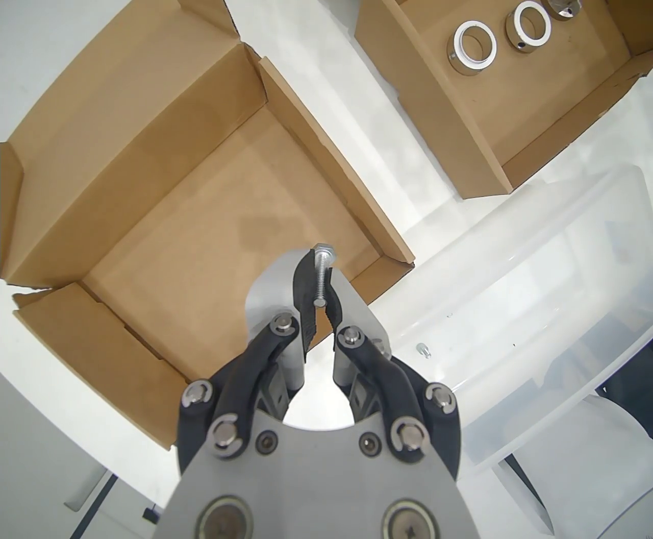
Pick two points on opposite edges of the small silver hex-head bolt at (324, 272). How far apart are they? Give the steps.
True size ≈ 3.6 cm
Endpoints: (324, 243), (324, 307)
Apparent size = 307 − 243 = 64 px
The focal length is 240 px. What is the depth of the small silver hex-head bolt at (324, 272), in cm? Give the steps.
Depth = focal length × true size / apparent size = 240 × 3.6 / 64 = 13.5 cm
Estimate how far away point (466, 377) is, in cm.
33.1
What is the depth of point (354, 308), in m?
0.10
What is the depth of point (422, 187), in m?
0.27
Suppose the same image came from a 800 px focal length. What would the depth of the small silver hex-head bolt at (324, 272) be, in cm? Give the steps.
Depth = focal length × true size / apparent size = 800 × 3.6 / 64 = 45.0 cm
